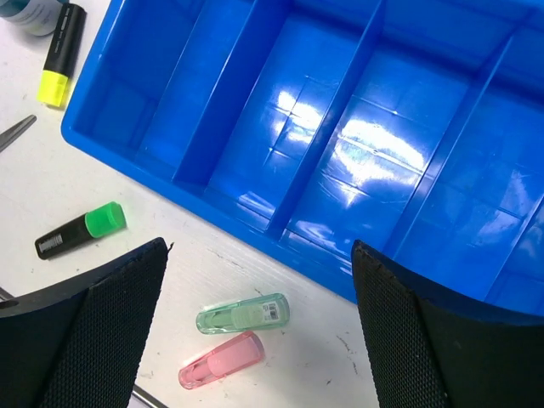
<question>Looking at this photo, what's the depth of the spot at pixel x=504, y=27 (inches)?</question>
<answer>7.7 in</answer>
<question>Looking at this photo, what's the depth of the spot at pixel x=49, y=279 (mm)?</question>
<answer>351 mm</answer>
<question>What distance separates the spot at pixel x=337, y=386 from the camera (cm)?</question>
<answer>27.6 cm</answer>
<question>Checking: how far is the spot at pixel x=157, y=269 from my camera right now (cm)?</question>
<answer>13.8 cm</answer>
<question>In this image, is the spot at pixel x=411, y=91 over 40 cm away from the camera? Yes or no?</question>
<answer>No</answer>
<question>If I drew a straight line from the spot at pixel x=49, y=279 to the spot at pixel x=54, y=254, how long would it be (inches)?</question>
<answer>1.3 in</answer>
